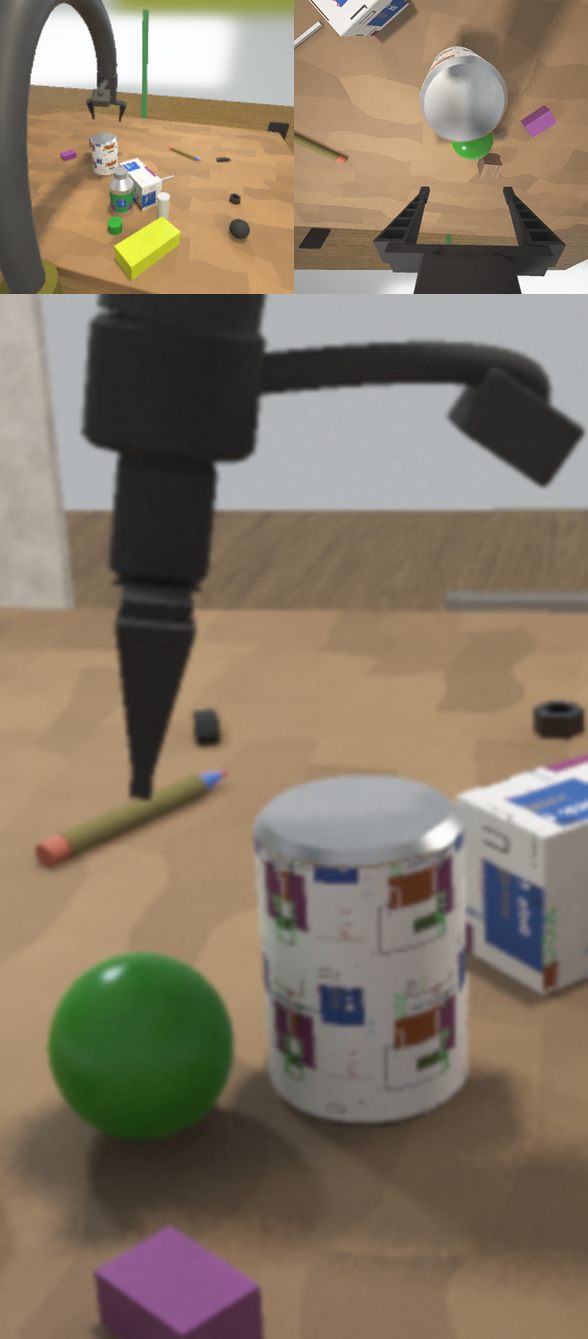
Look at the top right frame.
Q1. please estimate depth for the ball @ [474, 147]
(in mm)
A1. 201

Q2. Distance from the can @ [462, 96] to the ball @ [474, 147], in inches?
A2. 3.9

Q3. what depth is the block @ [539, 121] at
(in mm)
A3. 223

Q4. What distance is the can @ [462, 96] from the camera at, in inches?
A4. 4.6

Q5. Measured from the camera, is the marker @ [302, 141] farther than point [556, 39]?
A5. yes

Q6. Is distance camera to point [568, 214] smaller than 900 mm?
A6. yes

